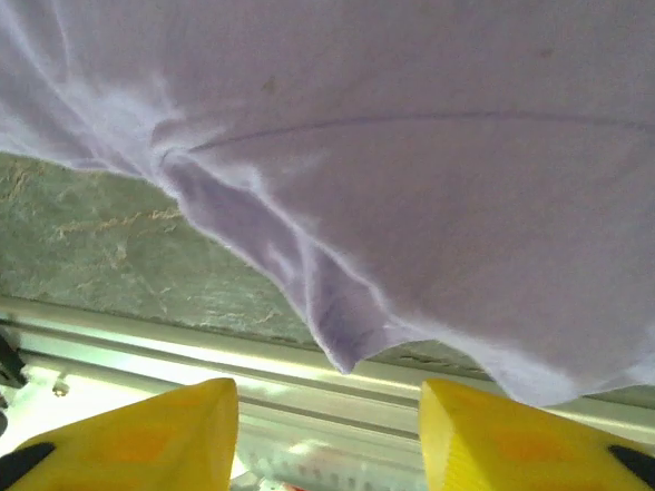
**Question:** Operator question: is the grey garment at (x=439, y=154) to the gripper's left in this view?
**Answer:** no

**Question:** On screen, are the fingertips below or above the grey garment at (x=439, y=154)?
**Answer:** Below.

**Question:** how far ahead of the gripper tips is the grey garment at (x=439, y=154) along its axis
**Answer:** 5.3 cm forward.

